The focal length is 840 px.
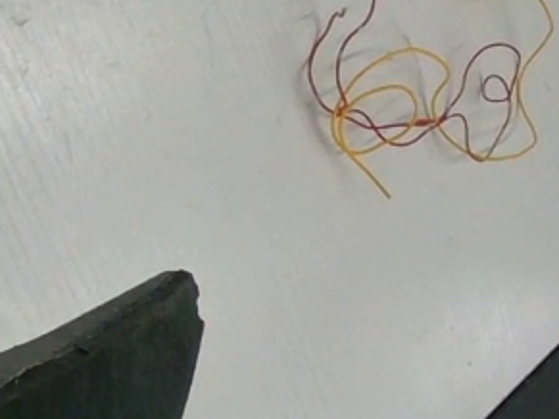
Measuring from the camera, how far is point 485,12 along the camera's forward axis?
0.47 meters

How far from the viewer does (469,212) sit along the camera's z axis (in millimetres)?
477

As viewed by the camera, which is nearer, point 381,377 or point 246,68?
point 246,68

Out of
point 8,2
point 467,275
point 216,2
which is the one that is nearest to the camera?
point 8,2

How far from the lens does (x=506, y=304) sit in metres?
0.51

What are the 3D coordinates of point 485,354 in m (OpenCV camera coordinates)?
(0.125, 0.089, 0.497)

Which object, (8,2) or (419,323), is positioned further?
(419,323)

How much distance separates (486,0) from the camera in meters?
0.47

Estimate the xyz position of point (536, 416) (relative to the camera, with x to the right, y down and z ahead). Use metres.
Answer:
(0.170, 0.138, 0.535)

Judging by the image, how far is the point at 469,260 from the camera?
0.48 metres

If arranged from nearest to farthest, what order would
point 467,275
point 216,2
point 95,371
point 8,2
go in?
1. point 95,371
2. point 8,2
3. point 216,2
4. point 467,275

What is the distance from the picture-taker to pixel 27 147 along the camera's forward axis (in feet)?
1.08

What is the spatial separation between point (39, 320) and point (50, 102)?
3.20 inches

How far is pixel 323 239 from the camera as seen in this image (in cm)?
41.5

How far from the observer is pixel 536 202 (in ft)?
1.69

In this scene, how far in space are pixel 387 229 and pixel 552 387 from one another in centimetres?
19.6

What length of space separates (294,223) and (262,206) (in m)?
0.02

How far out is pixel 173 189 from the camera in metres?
0.36

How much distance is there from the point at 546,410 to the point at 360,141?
24.8 cm

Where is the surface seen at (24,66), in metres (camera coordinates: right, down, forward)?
(-0.090, -0.052, 0.326)

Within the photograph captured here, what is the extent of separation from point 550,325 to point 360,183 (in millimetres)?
199

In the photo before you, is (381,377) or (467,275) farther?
(467,275)

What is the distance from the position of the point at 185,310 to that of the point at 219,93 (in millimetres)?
237
